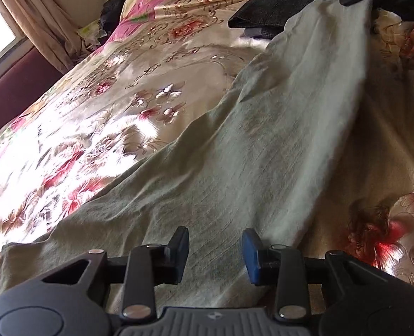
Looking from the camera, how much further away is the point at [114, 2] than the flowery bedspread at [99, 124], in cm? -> 101.3cm
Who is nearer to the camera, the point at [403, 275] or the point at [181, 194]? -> the point at [403, 275]
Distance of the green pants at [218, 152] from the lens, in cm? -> 21.9cm
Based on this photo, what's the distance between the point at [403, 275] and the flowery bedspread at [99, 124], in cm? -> 45.2cm
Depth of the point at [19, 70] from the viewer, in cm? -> 160.9cm
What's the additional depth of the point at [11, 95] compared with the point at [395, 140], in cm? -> 144.9cm
